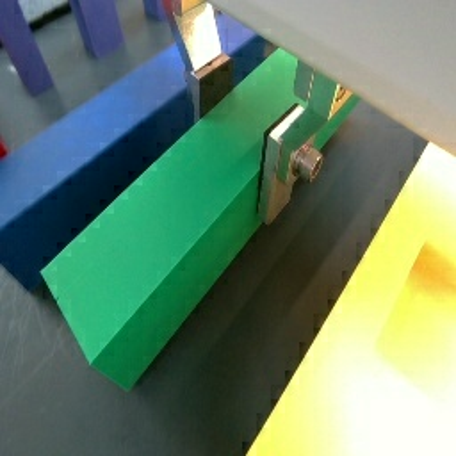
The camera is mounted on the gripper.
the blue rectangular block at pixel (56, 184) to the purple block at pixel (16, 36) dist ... 140 millimetres
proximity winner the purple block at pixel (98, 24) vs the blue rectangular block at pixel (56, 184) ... The blue rectangular block
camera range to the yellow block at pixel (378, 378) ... 78 millimetres
